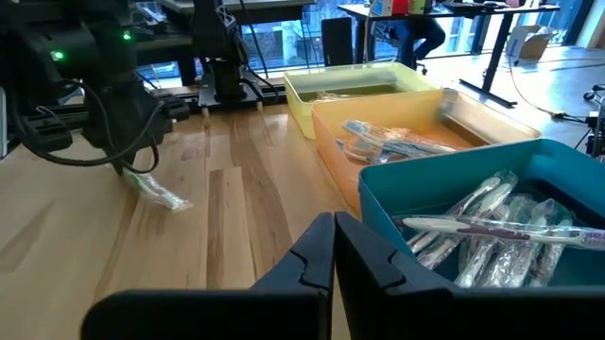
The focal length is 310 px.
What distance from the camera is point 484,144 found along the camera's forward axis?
0.457 metres

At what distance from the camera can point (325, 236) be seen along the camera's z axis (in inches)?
3.23

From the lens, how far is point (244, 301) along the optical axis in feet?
0.112

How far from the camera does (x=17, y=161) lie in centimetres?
46.4

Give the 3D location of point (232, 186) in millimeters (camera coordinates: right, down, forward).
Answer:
(-101, 22, 405)

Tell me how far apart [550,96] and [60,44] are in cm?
360.6

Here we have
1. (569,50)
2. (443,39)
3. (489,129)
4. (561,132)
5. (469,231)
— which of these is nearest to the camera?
(469,231)

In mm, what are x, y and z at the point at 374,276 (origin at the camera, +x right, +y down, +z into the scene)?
(13, 22, 62)

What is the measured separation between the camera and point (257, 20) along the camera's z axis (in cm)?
101.3

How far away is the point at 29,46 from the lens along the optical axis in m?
0.240

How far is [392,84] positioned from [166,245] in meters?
0.559

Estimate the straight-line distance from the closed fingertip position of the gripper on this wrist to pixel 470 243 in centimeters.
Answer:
23.0

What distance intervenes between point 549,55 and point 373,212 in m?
5.072

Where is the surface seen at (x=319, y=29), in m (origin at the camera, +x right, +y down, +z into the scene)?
(0.124, -1.505, 3.280)

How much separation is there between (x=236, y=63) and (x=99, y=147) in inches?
12.16

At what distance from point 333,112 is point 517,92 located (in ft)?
10.597

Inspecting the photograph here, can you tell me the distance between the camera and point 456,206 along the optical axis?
328mm

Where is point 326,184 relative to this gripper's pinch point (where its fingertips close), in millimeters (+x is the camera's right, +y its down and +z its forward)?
(14, 1, 297)

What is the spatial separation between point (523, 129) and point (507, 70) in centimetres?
380.8

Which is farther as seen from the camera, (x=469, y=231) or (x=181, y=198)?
(x=181, y=198)

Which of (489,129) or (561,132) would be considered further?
(561,132)

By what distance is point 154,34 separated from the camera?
2.967 feet

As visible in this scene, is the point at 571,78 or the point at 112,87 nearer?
the point at 112,87

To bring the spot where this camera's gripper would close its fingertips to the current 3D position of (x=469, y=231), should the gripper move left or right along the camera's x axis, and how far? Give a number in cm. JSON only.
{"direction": "right", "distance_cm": 14.0}

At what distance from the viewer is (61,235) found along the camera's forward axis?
0.333 metres

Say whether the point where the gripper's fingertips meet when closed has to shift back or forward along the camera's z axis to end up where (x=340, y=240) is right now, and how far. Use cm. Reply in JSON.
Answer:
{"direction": "back", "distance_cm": 2.3}

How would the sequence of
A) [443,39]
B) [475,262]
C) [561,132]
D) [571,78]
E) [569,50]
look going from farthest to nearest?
[569,50] → [571,78] → [443,39] → [561,132] → [475,262]
